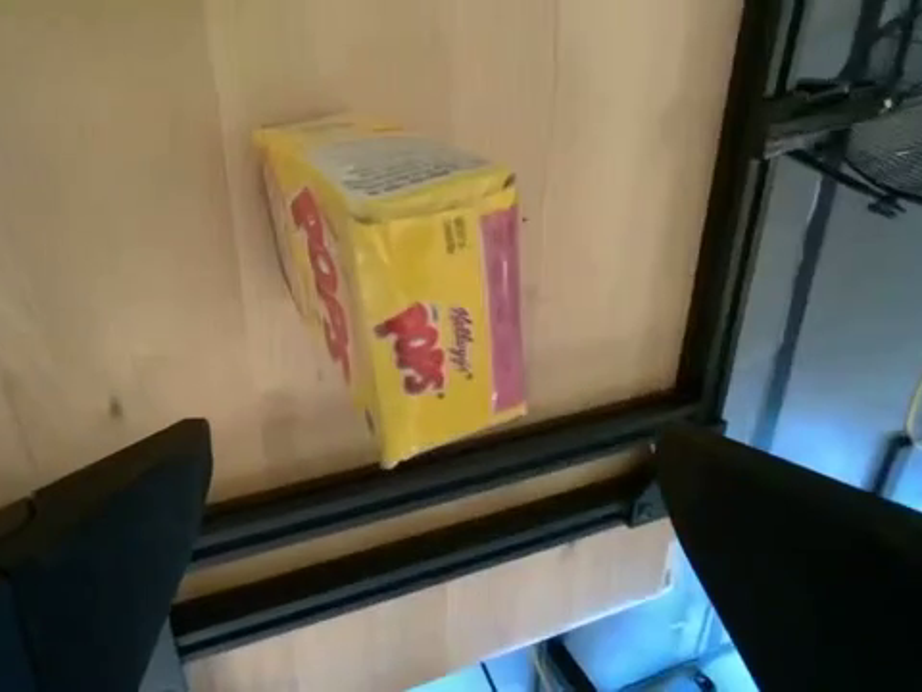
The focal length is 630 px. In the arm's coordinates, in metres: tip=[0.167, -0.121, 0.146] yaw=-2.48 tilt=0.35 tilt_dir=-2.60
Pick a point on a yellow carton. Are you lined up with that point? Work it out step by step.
Yellow carton: pixel (394, 289)
Where the gripper would land: (348, 334)
Error right in the picture ≈ 0.007 m
Error up in the picture ≈ 0.015 m
Picture right, in the arm's axes = (cos(yaw), sin(yaw)) = (cos(-2.48), sin(-2.48)) = (-0.789, -0.614)
Picture up, in the arm's axes = (-sin(yaw), cos(yaw)) = (0.614, -0.789)
Move = error right × picture right + error up × picture up = 0.007 × (-0.789, -0.614) + 0.015 × (0.614, -0.789) = (0.004, -0.016) m
New position = tip + move = (0.167, -0.121) + (0.004, -0.016) = (0.171, -0.137) m
Distance to move = √(0.004² + (-0.016)²) = 0.016 m
Lined up (within 0.02 m)? 0.016 < 0.02, so yes
